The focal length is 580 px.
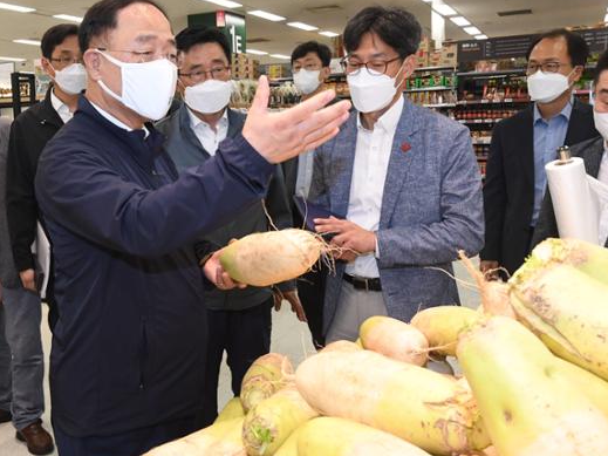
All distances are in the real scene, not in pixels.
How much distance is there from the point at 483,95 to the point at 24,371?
25.8ft

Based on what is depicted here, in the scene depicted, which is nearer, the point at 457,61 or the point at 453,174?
the point at 453,174

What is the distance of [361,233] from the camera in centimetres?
181

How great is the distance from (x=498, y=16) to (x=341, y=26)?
15.1ft

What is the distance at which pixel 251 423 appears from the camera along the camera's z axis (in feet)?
2.91

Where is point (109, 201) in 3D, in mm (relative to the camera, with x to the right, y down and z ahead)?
(-397, -55, 1191)

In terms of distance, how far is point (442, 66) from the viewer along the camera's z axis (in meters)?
9.49

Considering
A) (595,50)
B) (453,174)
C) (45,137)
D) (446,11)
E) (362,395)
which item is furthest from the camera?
(446,11)

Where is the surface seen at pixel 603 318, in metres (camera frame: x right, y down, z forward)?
(0.34, 0.10, 0.65)

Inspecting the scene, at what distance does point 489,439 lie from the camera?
69 cm

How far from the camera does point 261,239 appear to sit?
1396 millimetres

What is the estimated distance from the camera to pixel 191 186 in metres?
1.12

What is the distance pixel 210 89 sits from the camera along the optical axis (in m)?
2.53

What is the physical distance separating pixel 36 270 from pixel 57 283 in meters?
1.83

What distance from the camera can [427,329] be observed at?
1.07 m

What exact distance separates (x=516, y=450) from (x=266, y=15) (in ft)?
51.7

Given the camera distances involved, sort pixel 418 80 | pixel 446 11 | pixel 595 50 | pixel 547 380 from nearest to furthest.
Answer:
pixel 547 380, pixel 595 50, pixel 418 80, pixel 446 11

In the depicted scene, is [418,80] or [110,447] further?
[418,80]

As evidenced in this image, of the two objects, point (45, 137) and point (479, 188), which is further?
point (45, 137)

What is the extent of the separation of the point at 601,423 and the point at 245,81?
827 cm

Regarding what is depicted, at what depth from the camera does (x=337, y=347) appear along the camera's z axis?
108cm

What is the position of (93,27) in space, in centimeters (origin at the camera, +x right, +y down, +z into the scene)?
(-56, -53, 155)

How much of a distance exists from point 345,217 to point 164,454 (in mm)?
1304
